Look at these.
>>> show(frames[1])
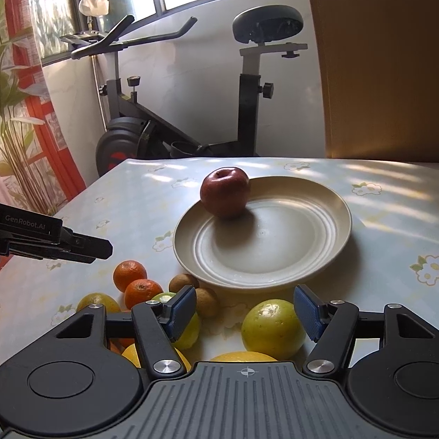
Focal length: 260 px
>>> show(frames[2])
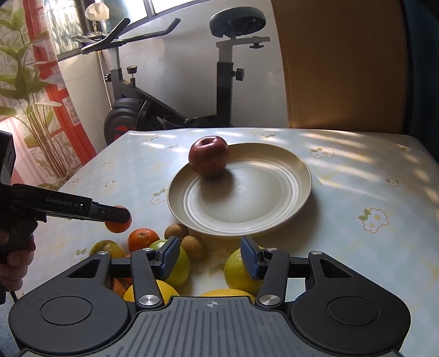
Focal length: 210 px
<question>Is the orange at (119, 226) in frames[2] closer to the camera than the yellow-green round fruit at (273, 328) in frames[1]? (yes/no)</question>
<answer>No.</answer>
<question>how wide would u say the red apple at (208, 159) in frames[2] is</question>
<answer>Roughly 60 millimeters.</answer>
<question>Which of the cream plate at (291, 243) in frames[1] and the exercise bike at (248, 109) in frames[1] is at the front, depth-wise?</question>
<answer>The cream plate.</answer>
